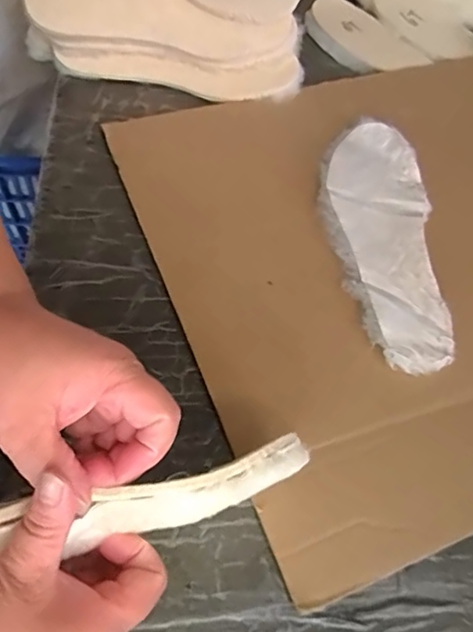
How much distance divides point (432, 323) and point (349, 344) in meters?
0.073

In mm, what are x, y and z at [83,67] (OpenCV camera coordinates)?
(-175, -285, 635)

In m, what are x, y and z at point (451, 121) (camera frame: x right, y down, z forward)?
(0.261, -0.235, 0.642)

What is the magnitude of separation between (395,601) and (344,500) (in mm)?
68

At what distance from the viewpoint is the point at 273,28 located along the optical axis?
59.0 centimetres

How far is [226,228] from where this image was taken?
52.6cm

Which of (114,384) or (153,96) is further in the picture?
(153,96)

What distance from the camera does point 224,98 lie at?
639 millimetres

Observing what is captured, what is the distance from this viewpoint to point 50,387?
0.264 m

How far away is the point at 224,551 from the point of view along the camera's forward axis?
36.4cm

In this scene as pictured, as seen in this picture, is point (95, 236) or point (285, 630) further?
point (95, 236)

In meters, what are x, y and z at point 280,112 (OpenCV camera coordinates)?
(0.052, -0.236, 0.628)

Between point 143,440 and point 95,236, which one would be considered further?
point 95,236

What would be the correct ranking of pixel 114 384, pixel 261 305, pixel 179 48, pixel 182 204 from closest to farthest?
pixel 114 384 → pixel 261 305 → pixel 182 204 → pixel 179 48

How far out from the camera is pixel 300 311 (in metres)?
0.466

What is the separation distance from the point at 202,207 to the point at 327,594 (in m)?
0.361

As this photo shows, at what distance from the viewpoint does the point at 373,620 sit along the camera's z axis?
34.5cm

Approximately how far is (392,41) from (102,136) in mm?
421

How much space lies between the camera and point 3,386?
0.851 feet

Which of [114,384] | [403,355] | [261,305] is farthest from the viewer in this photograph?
[261,305]

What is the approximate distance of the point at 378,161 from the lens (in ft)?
1.824

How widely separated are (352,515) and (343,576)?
40 millimetres

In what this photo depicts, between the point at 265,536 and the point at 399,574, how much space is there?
0.092 metres
